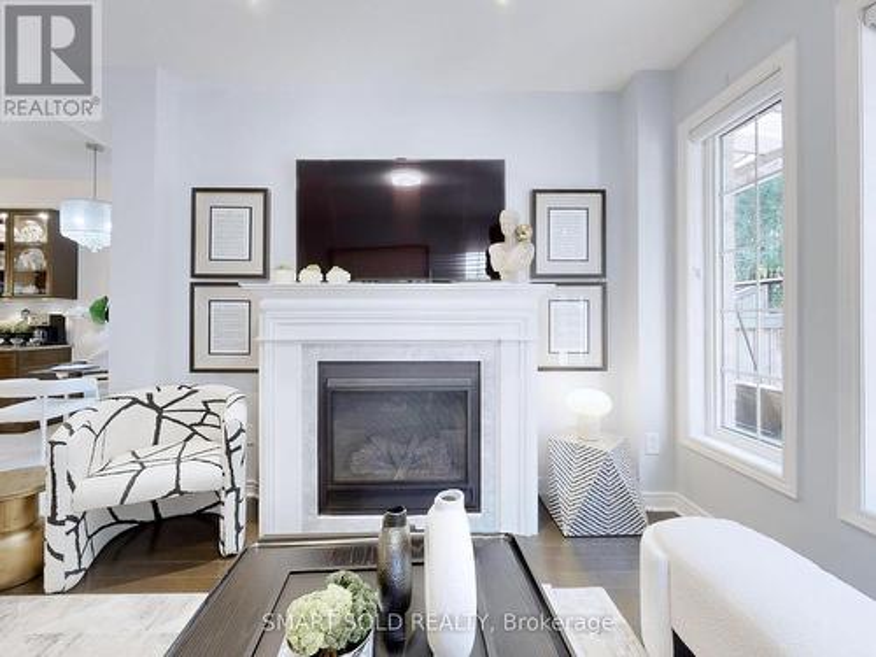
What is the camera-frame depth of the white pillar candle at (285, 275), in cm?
256.8
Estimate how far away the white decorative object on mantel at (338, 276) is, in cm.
258.4
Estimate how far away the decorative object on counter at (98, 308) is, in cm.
439.6
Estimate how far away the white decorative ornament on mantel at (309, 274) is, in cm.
257.0
